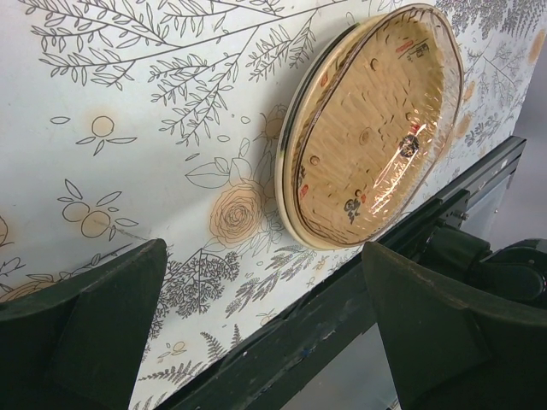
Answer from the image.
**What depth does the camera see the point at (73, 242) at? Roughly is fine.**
0.14 m

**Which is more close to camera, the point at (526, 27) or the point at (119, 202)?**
the point at (119, 202)

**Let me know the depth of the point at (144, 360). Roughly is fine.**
0.19 m

